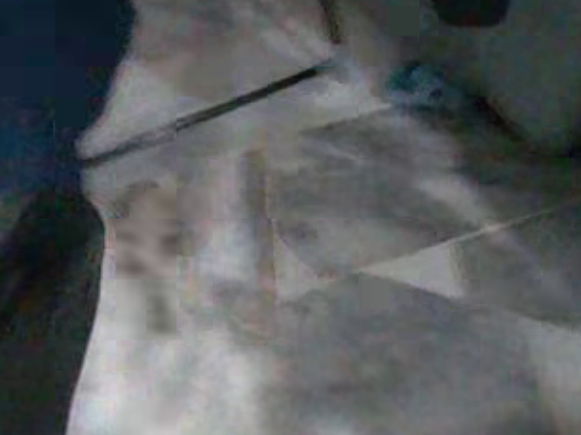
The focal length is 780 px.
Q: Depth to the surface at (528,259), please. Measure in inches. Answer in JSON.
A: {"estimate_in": 40.1}
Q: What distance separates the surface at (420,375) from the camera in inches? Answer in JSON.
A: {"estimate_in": 36.4}
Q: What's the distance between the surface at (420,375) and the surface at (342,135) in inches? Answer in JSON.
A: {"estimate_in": 17.2}
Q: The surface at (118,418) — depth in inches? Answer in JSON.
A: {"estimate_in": 36.5}
